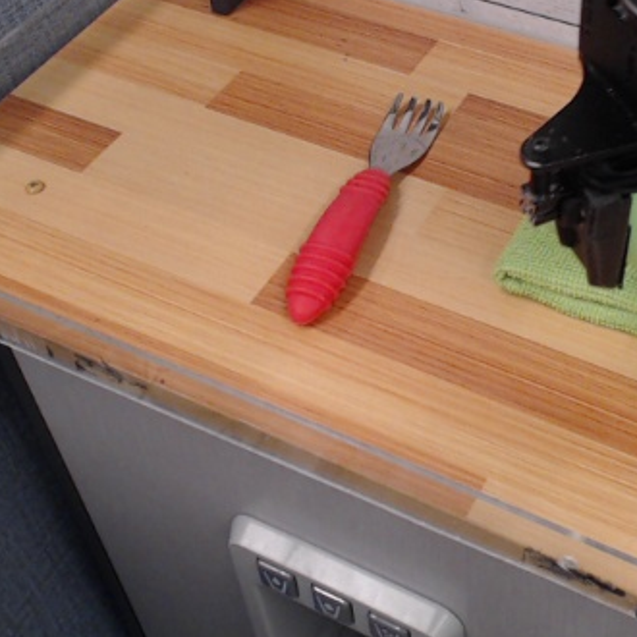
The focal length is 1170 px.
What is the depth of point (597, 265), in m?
0.372
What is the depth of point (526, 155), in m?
0.340
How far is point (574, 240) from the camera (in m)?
0.396
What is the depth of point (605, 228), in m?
0.357
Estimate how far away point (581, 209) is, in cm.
35.6
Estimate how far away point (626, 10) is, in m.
0.319
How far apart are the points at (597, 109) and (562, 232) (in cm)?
5.4
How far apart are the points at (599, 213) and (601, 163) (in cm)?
1.5
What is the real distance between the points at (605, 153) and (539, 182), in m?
0.021
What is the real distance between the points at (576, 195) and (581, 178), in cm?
0.8
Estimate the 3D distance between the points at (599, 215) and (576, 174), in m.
0.014
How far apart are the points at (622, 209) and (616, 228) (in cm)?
0.8
